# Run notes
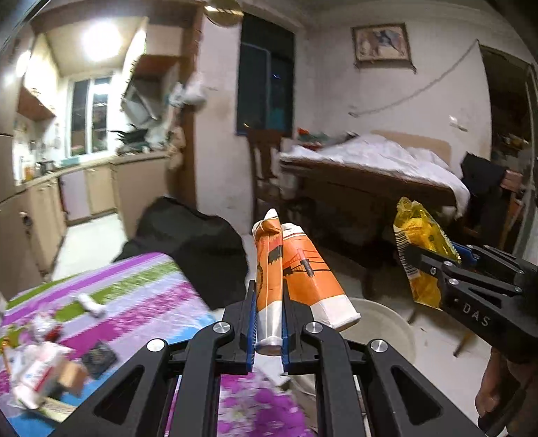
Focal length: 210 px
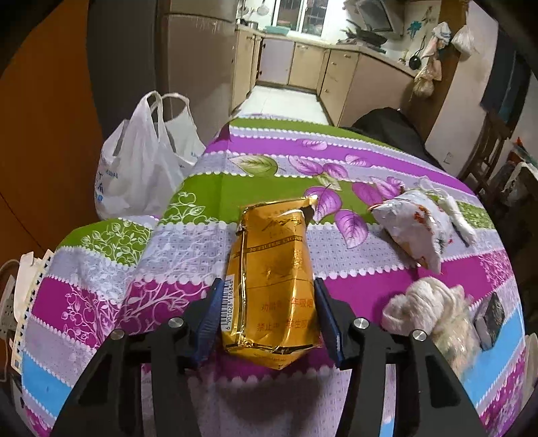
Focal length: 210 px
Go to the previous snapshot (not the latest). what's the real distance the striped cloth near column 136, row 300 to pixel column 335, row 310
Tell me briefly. It's about 432 mm.
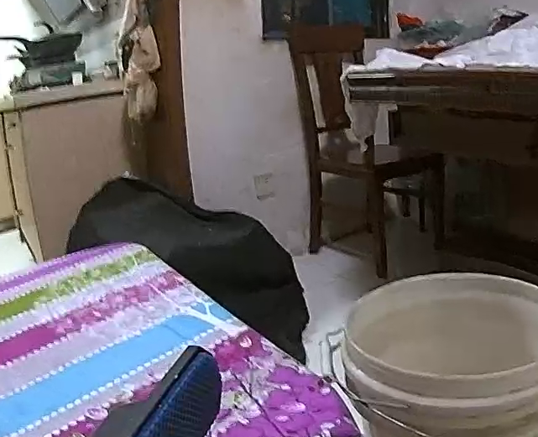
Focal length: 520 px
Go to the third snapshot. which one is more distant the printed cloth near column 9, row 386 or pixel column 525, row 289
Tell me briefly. Looks like pixel column 525, row 289.
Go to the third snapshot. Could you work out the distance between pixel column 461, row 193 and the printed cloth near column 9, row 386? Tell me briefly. Around 1787 mm, point to point.
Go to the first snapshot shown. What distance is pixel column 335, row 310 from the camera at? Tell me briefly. Looks like 106 mm.
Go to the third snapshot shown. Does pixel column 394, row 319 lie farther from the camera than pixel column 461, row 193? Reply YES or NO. NO
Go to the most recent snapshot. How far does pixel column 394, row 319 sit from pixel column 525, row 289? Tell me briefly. Just about 161 mm.
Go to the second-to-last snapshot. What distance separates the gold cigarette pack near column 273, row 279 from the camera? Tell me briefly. It's roughly 107 mm from the lens.
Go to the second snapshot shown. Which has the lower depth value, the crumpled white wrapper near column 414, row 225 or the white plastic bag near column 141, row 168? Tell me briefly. It looks like the crumpled white wrapper is nearer.
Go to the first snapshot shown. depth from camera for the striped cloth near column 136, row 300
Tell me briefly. That's 368 mm.
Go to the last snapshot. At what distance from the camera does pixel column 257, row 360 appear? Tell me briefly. I'd estimate 436 mm.
